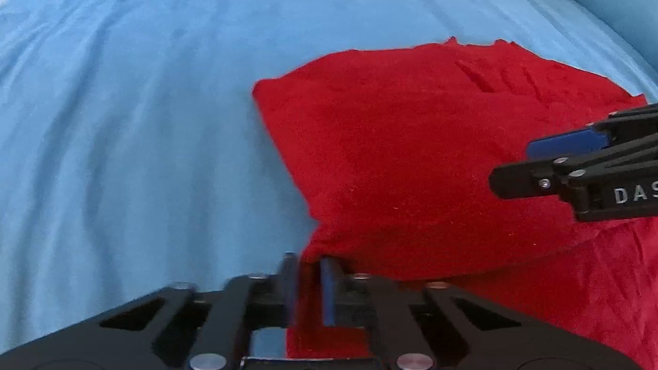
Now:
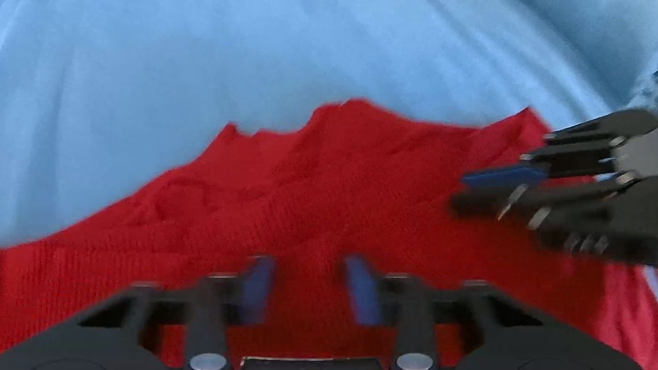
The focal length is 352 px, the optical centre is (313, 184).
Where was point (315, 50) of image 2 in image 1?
[492, 21]
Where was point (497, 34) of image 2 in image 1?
[589, 38]
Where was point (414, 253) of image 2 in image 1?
[564, 99]
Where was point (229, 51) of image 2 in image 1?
[447, 11]
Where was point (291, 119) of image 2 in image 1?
[492, 43]
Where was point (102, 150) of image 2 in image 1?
[395, 30]
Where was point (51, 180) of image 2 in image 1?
[366, 33]
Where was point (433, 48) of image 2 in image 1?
[553, 35]
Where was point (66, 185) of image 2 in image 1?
[378, 37]
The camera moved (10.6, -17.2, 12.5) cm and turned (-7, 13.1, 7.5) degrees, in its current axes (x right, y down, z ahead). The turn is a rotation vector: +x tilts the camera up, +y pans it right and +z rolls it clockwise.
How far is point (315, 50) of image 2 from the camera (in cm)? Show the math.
Match in image 1: (492, 21)
Lens distortion: too large to triangulate
Depth by eye ≈ 24.8 cm
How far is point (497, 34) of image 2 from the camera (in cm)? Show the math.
Match in image 1: (589, 38)
Lens distortion: too large to triangulate
Depth by eye ≈ 32.2 cm
